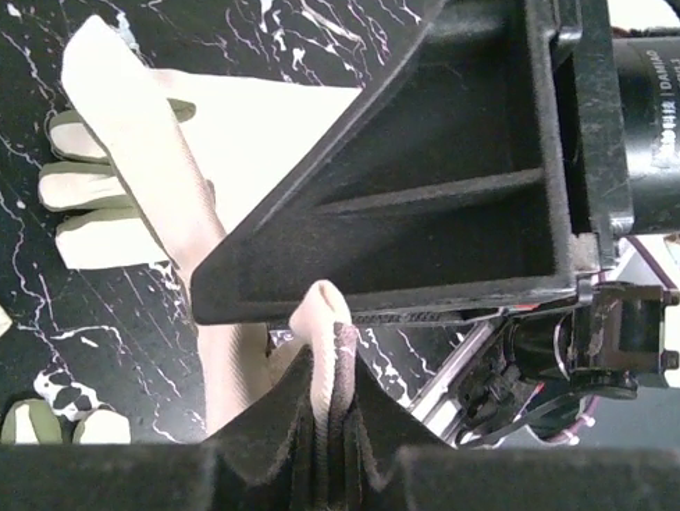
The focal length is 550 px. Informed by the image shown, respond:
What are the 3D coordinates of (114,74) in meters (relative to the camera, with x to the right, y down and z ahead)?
(-0.066, -0.053, 0.162)

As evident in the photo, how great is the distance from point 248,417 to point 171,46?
0.377m

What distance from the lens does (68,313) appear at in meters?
0.335

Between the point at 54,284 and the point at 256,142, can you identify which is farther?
the point at 256,142

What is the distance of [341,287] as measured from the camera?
0.120 m

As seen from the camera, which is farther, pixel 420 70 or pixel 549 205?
pixel 420 70

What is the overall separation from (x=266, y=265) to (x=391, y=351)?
34.6 centimetres

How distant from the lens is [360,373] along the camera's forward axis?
0.380ft

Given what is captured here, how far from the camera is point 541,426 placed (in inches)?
20.80

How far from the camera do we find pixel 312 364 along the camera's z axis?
12.3 cm

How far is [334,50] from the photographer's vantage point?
0.481 meters

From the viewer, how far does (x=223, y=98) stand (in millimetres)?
411

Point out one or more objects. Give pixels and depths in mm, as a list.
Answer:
- held glove (331,332): 109 mm

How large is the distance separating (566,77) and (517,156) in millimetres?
25

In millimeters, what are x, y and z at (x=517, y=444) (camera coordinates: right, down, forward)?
(169, 180, 509)

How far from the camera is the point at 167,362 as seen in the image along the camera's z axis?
36.0 cm

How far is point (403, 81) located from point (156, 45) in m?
0.330

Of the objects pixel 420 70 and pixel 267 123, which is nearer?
pixel 420 70
